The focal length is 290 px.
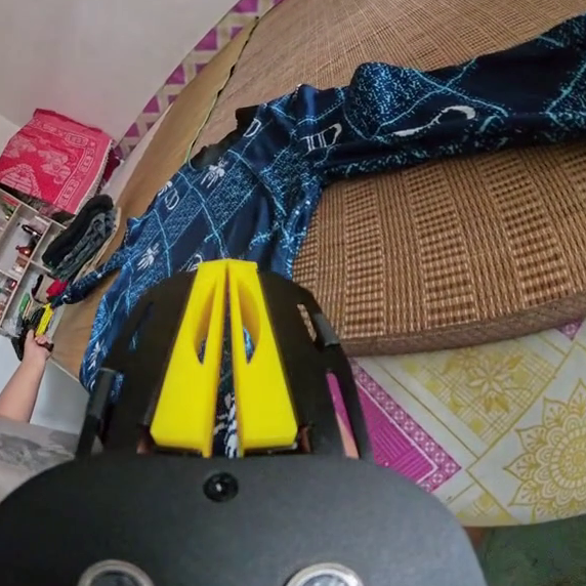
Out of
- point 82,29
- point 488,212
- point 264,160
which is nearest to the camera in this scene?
point 488,212

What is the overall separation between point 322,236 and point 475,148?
21.4cm

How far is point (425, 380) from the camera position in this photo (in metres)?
0.252

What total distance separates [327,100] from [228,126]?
0.421 m

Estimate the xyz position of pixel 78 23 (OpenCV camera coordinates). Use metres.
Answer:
(-1.872, -2.541, 1.435)

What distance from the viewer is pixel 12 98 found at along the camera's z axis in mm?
2014

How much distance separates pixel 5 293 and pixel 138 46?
3.112 m

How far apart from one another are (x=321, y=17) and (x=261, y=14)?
4.985 feet

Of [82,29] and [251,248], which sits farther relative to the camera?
[82,29]

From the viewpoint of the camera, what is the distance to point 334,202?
38.4 cm

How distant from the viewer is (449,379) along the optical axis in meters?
0.240

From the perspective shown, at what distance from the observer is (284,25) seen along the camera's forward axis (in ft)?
3.381

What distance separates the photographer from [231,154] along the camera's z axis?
2.091ft

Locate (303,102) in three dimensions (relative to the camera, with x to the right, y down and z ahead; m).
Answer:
(0.036, -0.368, 0.500)

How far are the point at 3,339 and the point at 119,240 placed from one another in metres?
2.122

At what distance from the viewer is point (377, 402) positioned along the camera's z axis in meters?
0.270

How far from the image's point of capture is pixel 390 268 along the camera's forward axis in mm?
297

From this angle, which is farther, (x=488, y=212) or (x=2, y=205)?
(x=2, y=205)

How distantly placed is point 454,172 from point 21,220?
4.117m

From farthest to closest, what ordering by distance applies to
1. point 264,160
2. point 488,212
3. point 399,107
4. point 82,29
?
1. point 82,29
2. point 264,160
3. point 399,107
4. point 488,212

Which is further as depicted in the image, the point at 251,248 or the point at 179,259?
the point at 179,259

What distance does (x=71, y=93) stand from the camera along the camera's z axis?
7.064ft

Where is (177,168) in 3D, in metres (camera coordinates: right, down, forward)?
(-0.395, -0.438, 0.904)
